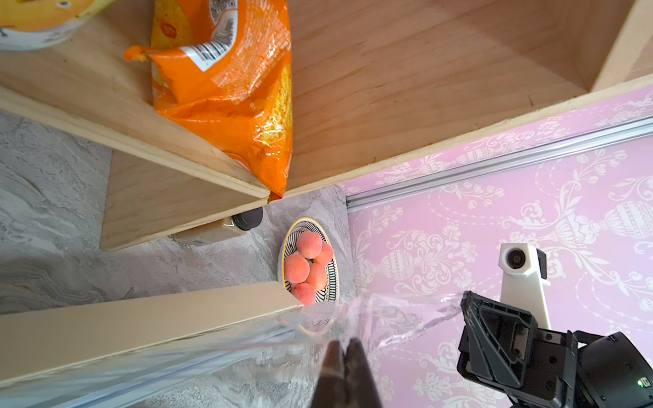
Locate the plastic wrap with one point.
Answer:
(390, 313)

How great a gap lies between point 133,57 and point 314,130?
132 millimetres

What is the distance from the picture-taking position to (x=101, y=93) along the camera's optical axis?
137 mm

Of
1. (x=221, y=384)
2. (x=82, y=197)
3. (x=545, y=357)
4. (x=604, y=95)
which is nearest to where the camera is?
(x=604, y=95)

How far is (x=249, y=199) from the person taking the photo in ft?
0.81

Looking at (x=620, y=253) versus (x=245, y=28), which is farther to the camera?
(x=620, y=253)

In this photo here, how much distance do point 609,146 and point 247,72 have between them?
3.044ft

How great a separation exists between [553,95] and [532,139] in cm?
70.4

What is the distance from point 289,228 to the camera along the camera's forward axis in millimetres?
644

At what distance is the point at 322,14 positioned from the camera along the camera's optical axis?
249mm

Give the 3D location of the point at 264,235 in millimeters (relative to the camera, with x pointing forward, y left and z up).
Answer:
(570, 108, -50)

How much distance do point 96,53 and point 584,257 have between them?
0.91 meters

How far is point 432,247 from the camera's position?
0.87 meters

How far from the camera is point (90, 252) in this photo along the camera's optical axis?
12.69 inches

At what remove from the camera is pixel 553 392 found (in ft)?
0.85

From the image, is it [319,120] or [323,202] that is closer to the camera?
[319,120]

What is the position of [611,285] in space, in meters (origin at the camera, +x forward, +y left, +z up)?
(0.660, -0.631, -0.167)

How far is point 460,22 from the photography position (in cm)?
18.9
